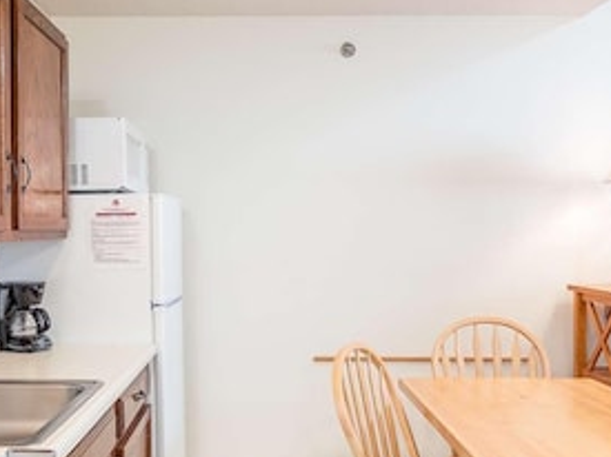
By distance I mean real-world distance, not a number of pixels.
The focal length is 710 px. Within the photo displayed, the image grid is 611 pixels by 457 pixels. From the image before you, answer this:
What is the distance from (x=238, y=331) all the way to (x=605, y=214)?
1894 mm

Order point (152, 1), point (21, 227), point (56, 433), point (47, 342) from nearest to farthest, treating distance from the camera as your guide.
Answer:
point (56, 433) → point (21, 227) → point (47, 342) → point (152, 1)

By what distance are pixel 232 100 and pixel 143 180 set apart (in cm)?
62

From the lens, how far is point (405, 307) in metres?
3.47

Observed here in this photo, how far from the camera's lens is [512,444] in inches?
69.4

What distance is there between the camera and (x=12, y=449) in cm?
144

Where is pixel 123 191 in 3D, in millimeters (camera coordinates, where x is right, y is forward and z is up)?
(-739, 2853, 147)

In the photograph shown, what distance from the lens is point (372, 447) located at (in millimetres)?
2229

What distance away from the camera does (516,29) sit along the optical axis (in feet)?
11.4

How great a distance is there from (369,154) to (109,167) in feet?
4.21

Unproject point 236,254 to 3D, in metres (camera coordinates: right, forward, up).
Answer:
(-0.34, 3.43, -0.13)

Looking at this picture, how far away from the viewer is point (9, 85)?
2.19 m

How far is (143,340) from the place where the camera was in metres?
2.71

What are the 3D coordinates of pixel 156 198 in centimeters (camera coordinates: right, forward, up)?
(-57, 270, 11)

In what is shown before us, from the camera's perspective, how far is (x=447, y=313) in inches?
137

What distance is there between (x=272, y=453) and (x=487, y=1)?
235 cm

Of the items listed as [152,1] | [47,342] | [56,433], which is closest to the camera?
[56,433]

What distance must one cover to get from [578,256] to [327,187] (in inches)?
50.7

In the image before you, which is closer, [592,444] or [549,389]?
[592,444]

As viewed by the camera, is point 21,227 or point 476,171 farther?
point 476,171

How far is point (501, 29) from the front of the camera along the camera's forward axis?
348cm

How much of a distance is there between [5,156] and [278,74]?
5.28ft
